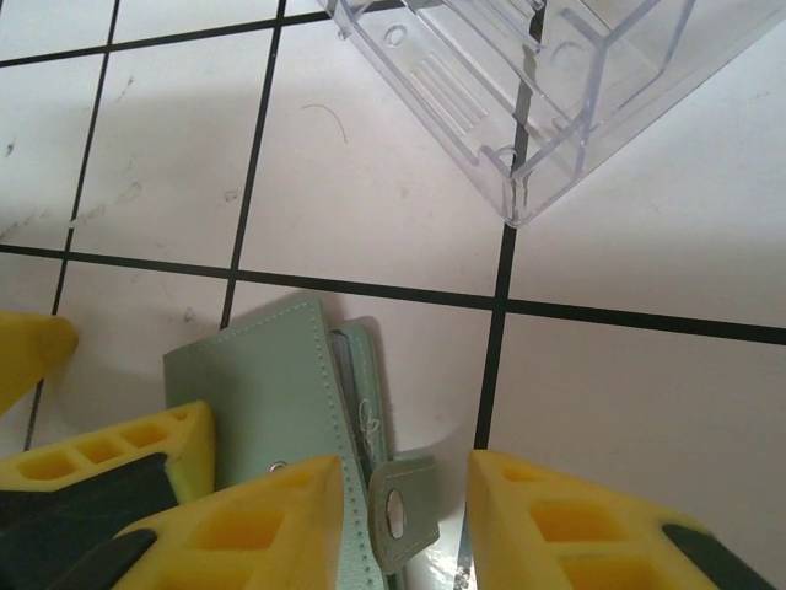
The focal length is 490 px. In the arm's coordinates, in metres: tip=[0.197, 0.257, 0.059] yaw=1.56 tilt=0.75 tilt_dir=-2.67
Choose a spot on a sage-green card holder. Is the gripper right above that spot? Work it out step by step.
Sage-green card holder: at (290, 386)
Where the gripper would land: (472, 449)
Offset right in the picture ≈ -0.054 m
Offset up in the picture ≈ 0.019 m
Picture right, in the arm's axes = (cos(yaw), sin(yaw)) = (cos(1.56), sin(1.56)) = (0.011, 1.000)
Picture up, in the arm's axes = (-sin(yaw), cos(yaw)) = (-1.000, 0.011)
Move = offset right × picture right + offset up × picture up = -0.054 × (0.011, 1.000) + 0.019 × (-1.000, 0.011) = (-0.020, -0.054) m
Target = tip + move = (0.197, 0.257) + (-0.020, -0.054) = (0.177, 0.203) m
Length of the move = √((-0.020)² + (-0.054)²) = 0.058 m
Lined up (within 0.02 m)? 0.058 ≥ 0.02, so no
